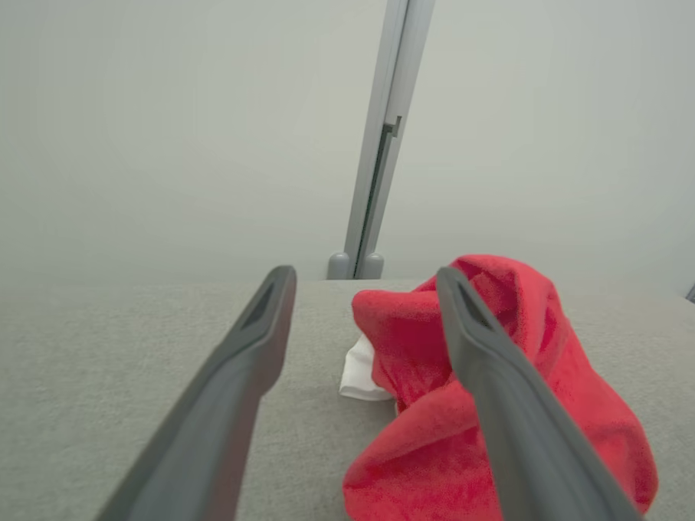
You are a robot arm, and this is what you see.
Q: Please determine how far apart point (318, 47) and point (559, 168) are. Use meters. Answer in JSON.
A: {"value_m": 0.511}
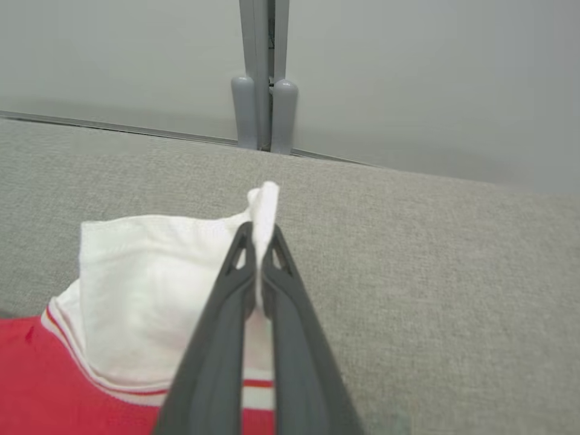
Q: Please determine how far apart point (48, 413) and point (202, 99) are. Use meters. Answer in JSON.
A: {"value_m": 0.486}
